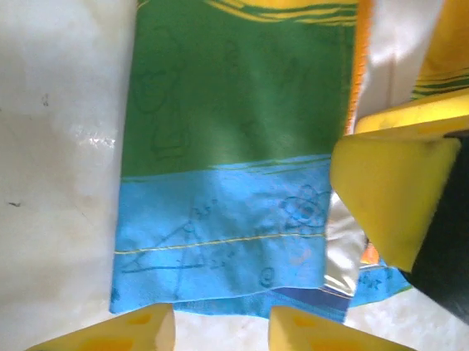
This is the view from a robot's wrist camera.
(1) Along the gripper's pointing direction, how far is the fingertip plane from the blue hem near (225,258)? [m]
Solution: around 0.023 metres
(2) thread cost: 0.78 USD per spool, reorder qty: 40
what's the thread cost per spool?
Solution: The thread costs 0.78 USD per spool.
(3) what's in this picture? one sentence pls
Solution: A piece of green and blue printed fabric with yellow and orange edges lies on a white surface, with yellow and black gripper parts in view.
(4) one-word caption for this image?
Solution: Fabric
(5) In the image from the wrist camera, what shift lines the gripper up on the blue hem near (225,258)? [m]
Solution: right: 0.001 metres / up: 0.006 metres
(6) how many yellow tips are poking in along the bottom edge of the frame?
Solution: There are two yellow tips along the bottom edge.
